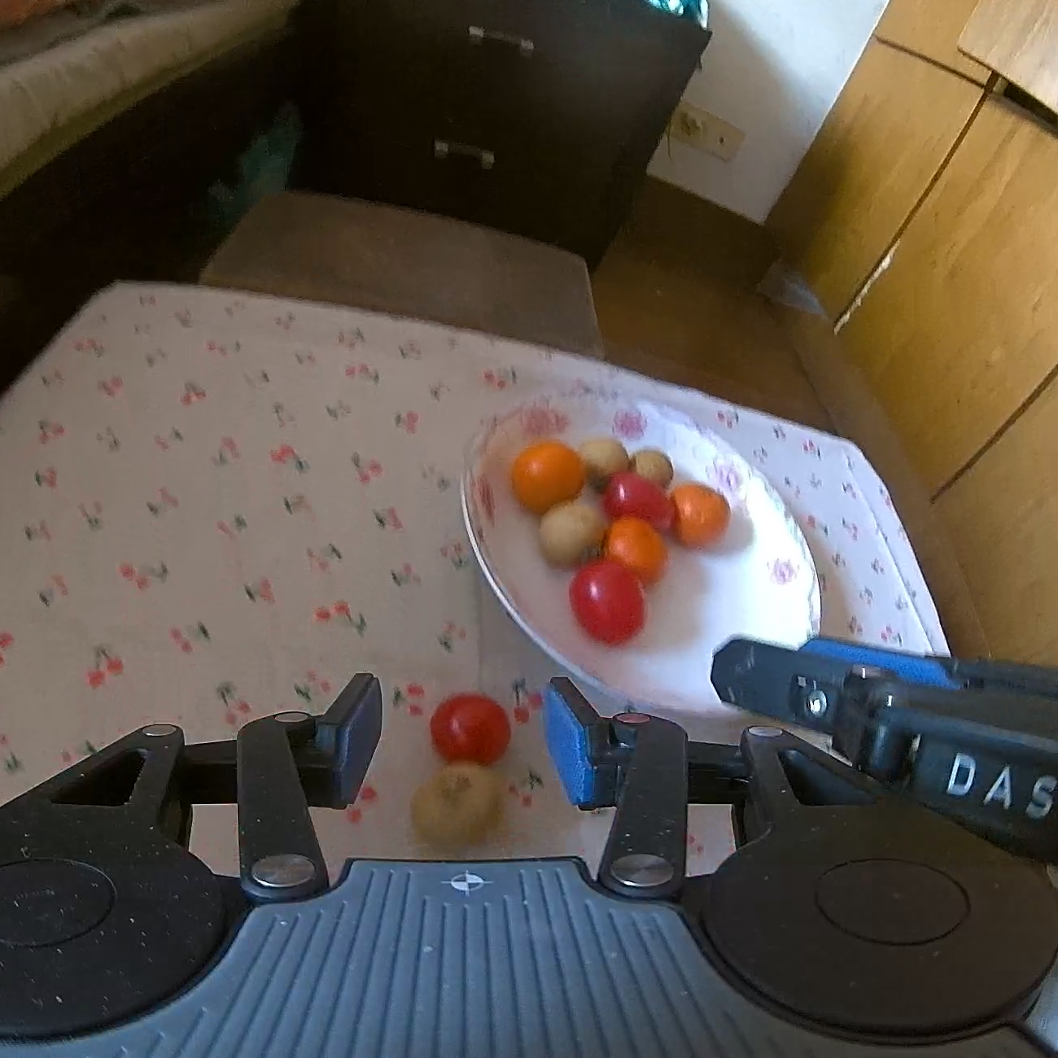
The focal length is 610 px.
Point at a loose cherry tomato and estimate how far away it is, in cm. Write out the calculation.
Location: (470, 727)
Edges: (429, 724), (511, 732)
Size in the image = √((511 − 429)² + (732 − 724)²) = 82 px
Real size ≈ 2.8 cm
Depth = focal length × real size / size in the image = 610 × 2.8 / 82 = 20.8 cm
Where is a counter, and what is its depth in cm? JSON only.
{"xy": [143, 505], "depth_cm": 23.3}
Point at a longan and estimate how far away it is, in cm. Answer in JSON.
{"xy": [456, 802], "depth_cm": 17.8}
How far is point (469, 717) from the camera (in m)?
0.199
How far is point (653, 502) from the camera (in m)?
0.276
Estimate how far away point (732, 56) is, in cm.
84.7
